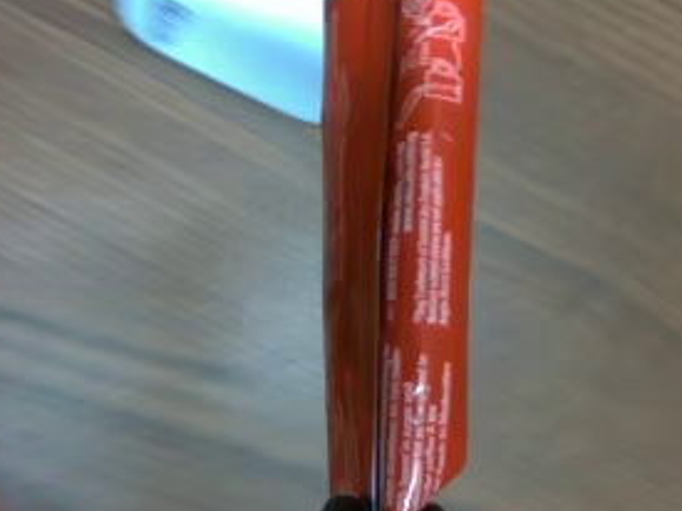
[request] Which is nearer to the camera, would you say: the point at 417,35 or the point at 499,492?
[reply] The point at 417,35.
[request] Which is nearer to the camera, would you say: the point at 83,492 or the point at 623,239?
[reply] The point at 83,492.
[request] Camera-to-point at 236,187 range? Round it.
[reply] 31 cm.
